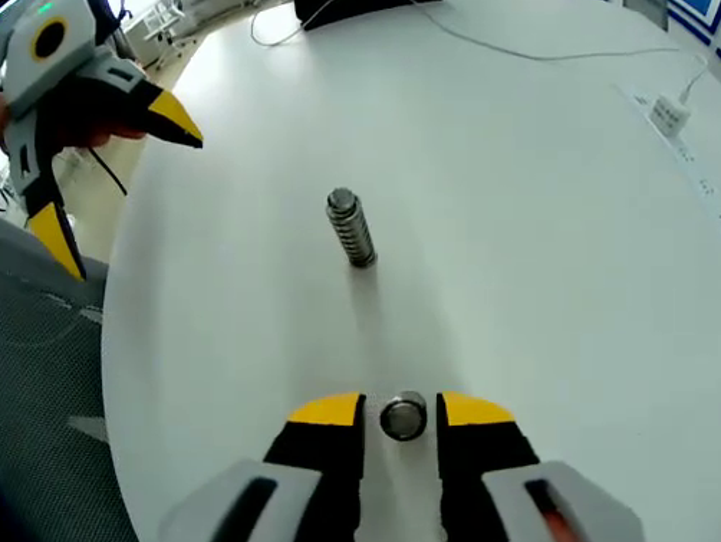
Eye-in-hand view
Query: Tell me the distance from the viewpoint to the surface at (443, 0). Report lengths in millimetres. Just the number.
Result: 322
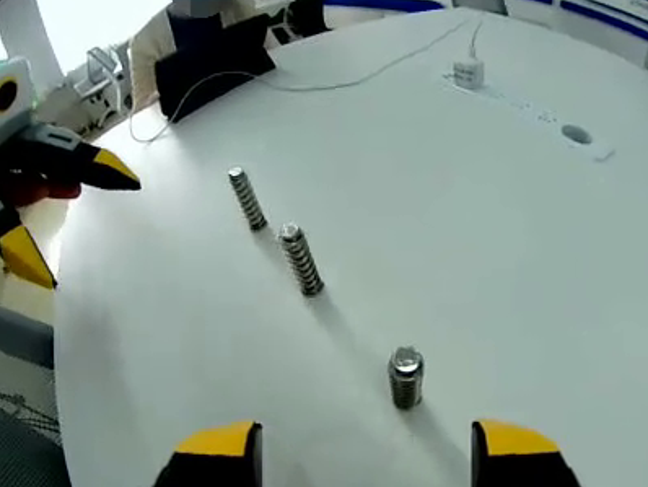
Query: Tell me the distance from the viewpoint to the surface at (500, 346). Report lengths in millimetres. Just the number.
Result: 175
